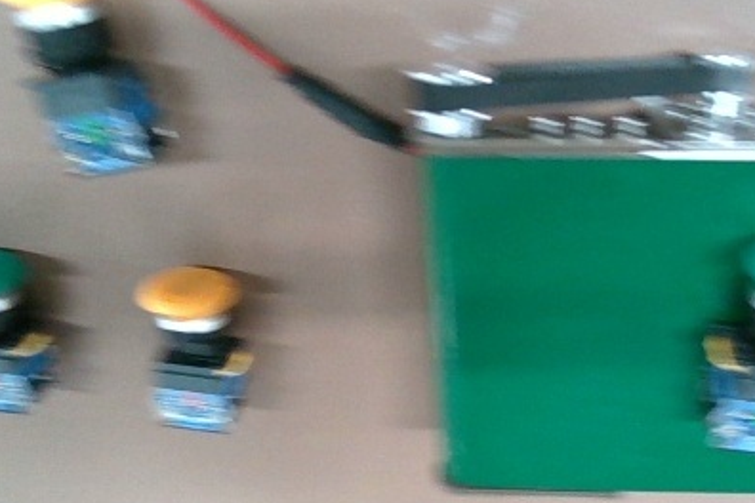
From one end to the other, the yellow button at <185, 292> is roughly 4.6 centimeters.
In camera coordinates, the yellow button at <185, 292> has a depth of 34.0 centimeters.
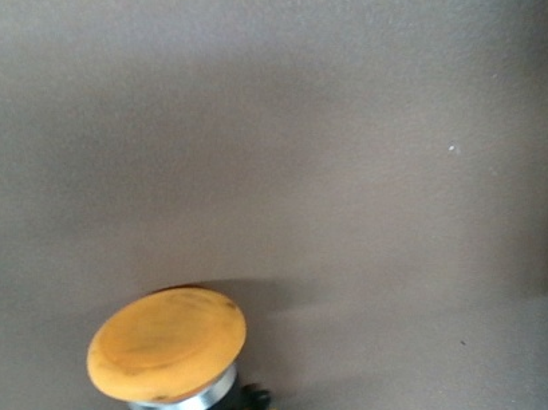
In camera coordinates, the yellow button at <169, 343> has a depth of 12.4 centimeters.
